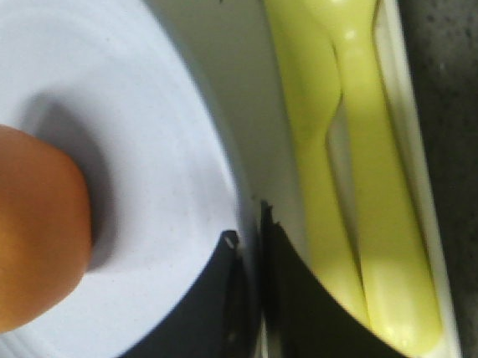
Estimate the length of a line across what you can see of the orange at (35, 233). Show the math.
Real size ≈ 6.4 cm
Endpoints: (35, 138), (35, 317)
Size in the image = 317 − 138 = 179 px
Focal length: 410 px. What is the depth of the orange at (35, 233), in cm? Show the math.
Depth = focal length × real size / size in the image = 410 × 6.4 / 179 = 14.7 cm
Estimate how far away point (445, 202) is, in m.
0.13
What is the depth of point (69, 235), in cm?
15.0
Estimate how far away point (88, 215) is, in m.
0.16
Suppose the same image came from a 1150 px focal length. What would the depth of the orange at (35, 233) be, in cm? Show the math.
Depth = focal length × real size / size in the image = 1150 × 6.4 / 179 = 41.1 cm
